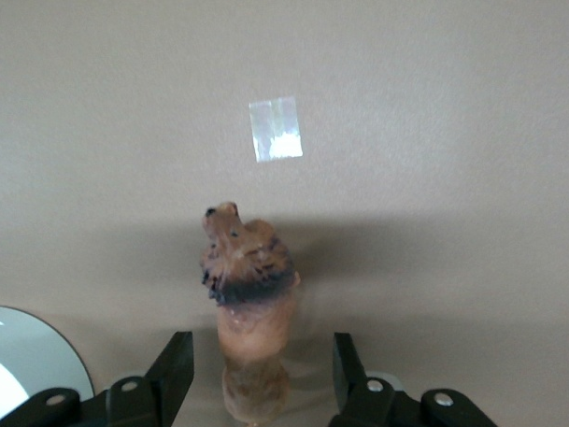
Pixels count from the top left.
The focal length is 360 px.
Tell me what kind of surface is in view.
It is a plain, smooth beige-grey surface.

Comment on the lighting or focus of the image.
Dim and slightly soft, with blurry shadows.

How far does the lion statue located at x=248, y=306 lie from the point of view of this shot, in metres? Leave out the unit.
0.126

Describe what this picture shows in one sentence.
A small brown animal figurine that looks like a lion sits between two black gripper fingers, with a shiny clear rectangular piece beyond it and part of a pale round object at the left edge.

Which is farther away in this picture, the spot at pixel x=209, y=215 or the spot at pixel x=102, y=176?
spot at pixel x=102, y=176

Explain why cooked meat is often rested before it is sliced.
Resting lets the juices settle and spread through the meat, so less is lost when it is cut.

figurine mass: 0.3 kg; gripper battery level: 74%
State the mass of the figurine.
The figurine's mass is 0.3 kg.

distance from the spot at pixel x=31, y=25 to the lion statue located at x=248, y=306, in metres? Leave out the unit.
0.185

